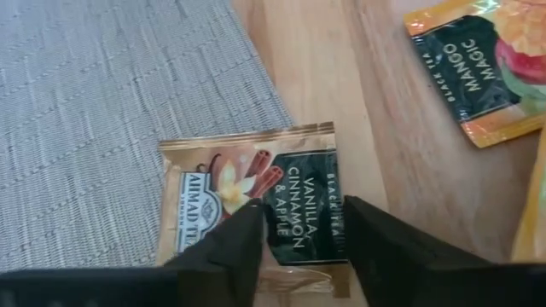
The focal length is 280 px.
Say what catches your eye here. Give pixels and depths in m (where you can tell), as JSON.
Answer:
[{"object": "grey woven mat", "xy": [101, 111], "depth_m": 0.149}, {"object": "orange mango sachet", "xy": [482, 69]}, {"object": "pale wooden bench", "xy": [342, 77]}]

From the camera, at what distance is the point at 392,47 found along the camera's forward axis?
137mm

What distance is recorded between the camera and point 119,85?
15.2 centimetres

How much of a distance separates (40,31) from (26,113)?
2.29 inches

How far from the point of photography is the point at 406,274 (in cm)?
6.4

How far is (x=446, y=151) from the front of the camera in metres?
0.120

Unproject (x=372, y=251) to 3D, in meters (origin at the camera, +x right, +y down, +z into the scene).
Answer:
(0.028, 0.028, 0.080)

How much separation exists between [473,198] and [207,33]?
0.154 m

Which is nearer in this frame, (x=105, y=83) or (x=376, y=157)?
(x=376, y=157)

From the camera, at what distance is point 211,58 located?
15.0 centimetres

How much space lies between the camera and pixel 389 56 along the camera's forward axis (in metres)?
0.136

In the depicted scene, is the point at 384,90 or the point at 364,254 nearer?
the point at 364,254

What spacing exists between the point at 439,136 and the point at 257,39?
0.103 m

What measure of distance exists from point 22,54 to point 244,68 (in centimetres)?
14.3

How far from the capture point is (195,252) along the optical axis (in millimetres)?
65

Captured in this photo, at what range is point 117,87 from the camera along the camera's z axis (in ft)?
0.500

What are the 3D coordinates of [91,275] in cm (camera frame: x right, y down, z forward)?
(-2.4, 1.6, 3.6)

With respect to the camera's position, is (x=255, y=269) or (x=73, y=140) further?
(x=73, y=140)
